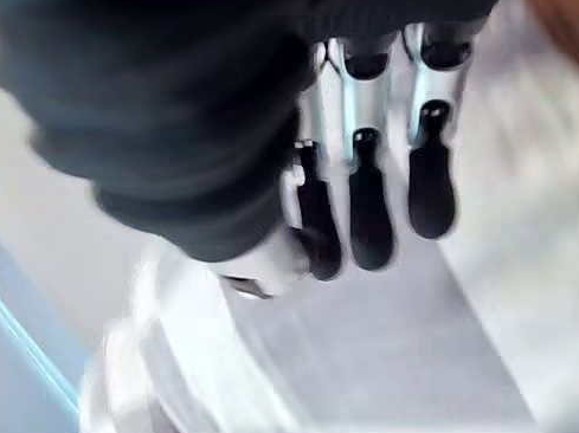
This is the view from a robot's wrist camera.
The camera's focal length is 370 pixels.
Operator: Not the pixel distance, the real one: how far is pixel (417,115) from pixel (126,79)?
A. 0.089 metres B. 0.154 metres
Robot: A
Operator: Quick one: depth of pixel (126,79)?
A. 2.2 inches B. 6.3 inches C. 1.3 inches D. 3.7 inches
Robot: A
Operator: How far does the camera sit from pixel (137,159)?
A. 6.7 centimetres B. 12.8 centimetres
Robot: A
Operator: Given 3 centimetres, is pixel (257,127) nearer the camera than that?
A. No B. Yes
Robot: A
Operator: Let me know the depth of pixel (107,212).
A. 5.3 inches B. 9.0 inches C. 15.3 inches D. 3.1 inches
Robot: D
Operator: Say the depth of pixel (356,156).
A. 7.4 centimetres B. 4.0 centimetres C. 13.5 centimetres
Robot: C
